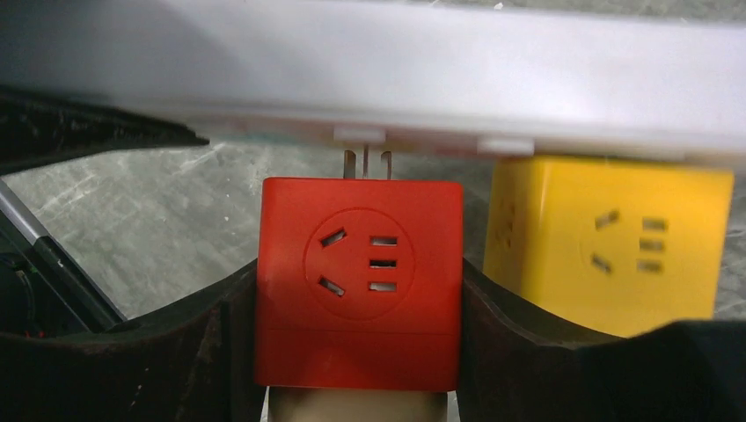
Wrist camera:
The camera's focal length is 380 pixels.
If a wiper moved rightward across the whole photo, which would it pass later, the yellow cube at pixel 607,228 or the red plug?
A) the red plug
B) the yellow cube
-> B
A puck slides from the yellow cube at pixel 607,228 horizontally toward the left border of the image. Will it go over the image's central vertical line?
A) yes
B) no
-> A
